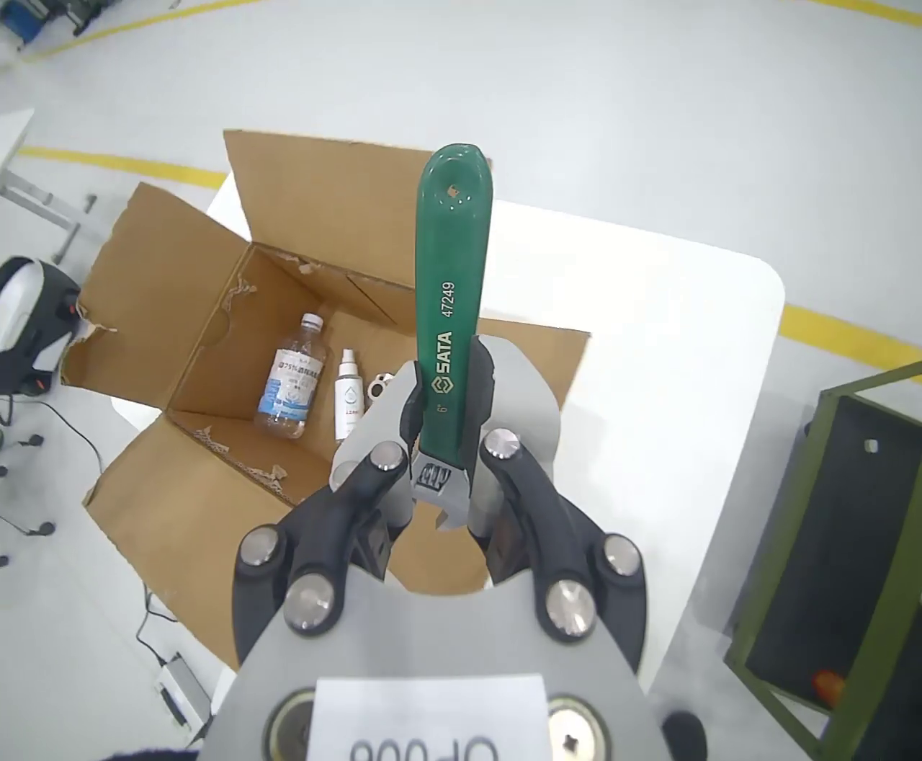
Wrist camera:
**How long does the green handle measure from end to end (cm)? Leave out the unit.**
11.0

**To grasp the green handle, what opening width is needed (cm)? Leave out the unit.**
2.1

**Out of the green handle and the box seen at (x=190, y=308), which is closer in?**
green handle

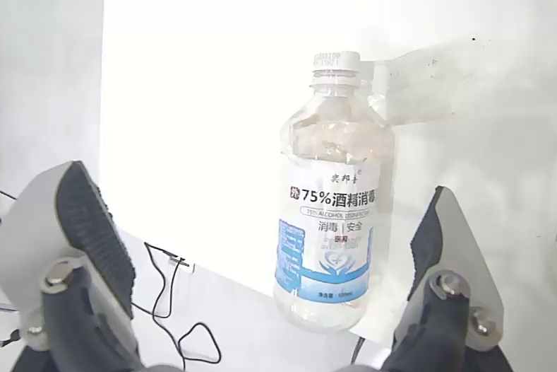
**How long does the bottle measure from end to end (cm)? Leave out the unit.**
17.2

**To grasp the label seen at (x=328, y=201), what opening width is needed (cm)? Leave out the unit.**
5.9

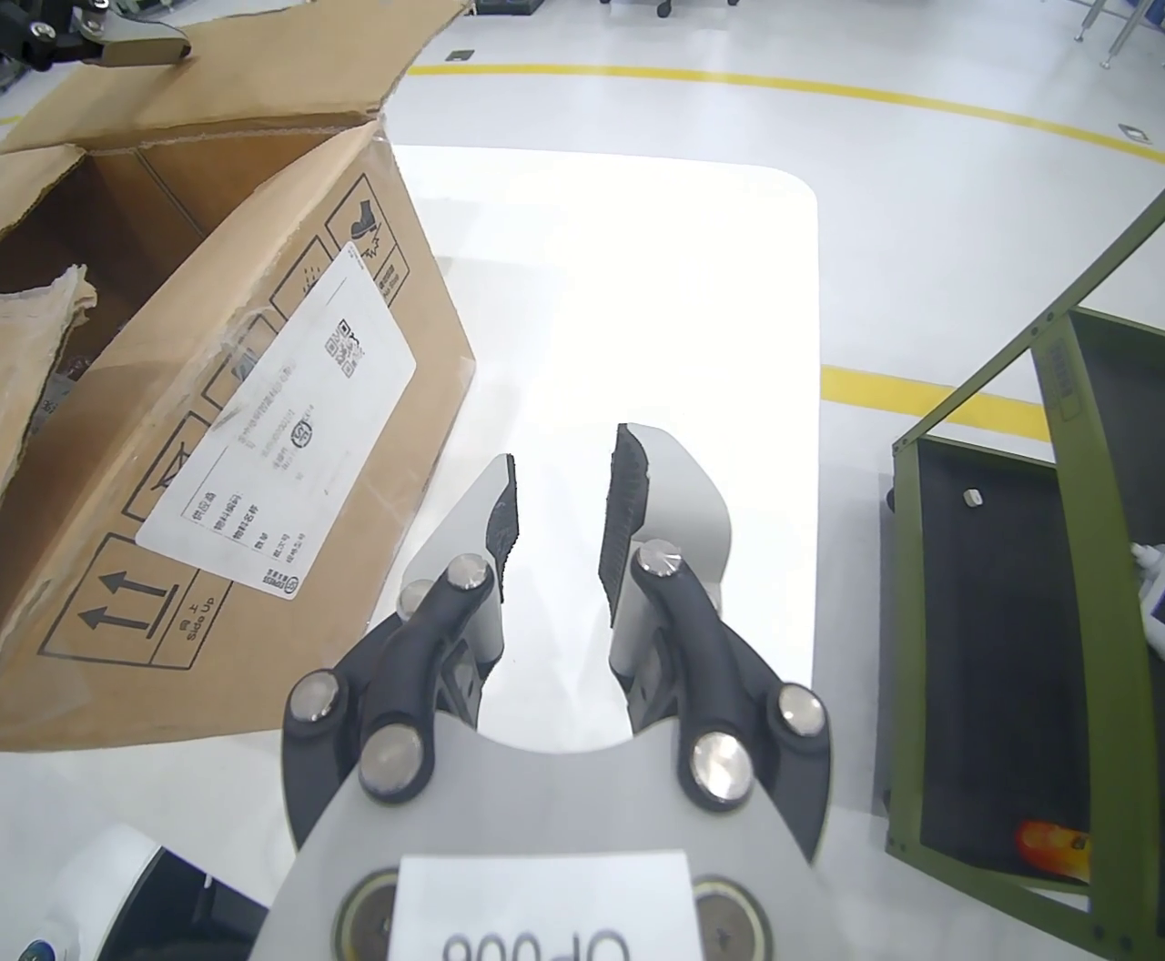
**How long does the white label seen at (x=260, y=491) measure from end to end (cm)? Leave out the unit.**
13.3

